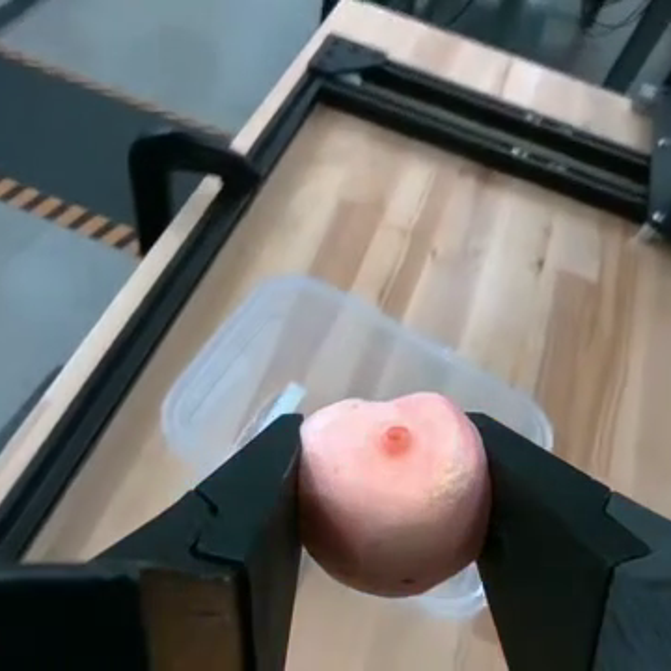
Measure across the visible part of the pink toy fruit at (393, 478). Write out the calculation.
True size ≈ 2.9 cm
Edges: (389, 401), (400, 596)
Apparent size = √((400 - 389)² + (596 - 401)²) = 195 px
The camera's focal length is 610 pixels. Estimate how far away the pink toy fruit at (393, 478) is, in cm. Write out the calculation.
Depth = focal length · true size / apparent size = 610 · 2.9 / 195 = 9.1 cm
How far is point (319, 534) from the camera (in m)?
0.089
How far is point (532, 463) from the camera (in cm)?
8.4
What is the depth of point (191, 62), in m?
1.961
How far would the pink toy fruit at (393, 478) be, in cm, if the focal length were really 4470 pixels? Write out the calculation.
Depth = focal length · true size / apparent size = 4470 · 2.9 / 195 = 66.5 cm
